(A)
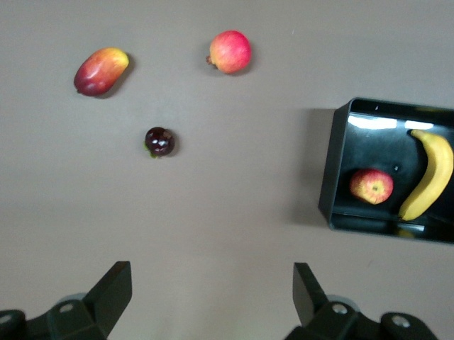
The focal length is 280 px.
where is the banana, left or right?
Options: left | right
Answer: right
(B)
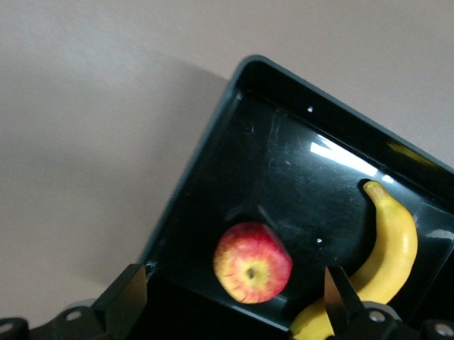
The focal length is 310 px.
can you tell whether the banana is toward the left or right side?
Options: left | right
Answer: right
